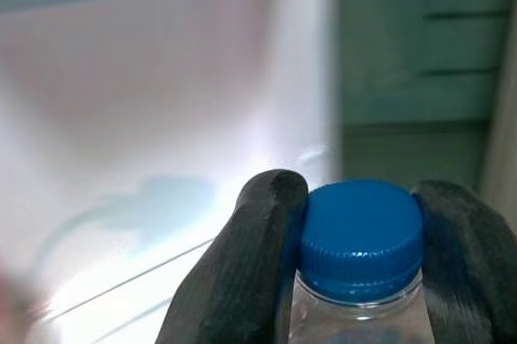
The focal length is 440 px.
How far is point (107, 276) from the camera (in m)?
0.302
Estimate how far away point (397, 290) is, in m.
0.084
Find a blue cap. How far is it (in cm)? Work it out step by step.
Pixel: (360, 229)
Endpoints: (301, 242), (422, 242)
Size in the image = 422 − 301 = 121 px
True size ≈ 2.3 cm
Depth = focal length × true size / size in the image = 440 × 2.3 / 121 = 8.4 cm
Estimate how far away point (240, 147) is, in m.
0.333
